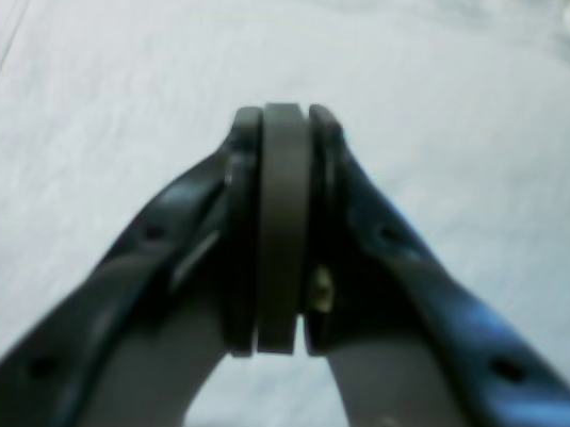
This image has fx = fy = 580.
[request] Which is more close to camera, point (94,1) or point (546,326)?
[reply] Point (546,326).
